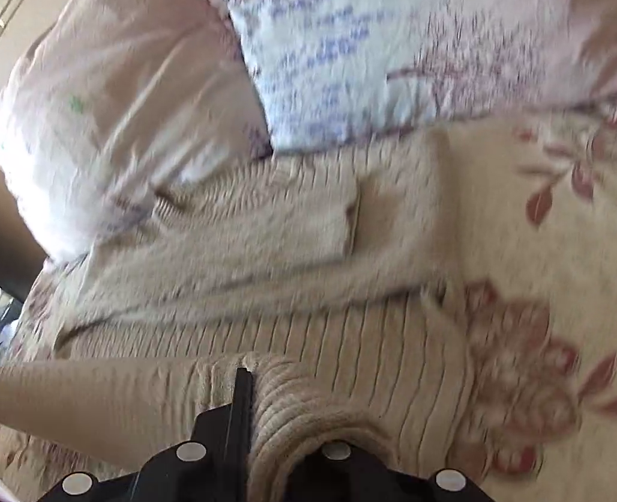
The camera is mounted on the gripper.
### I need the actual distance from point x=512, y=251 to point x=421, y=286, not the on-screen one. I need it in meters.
Approximately 0.064 metres.

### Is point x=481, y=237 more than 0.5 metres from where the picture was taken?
No.

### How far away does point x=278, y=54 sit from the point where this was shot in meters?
Approximately 0.314 metres.

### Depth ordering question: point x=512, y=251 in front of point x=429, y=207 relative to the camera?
Yes.

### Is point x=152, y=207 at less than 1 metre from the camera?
Yes.

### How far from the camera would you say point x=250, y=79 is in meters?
Approximately 0.374 metres.

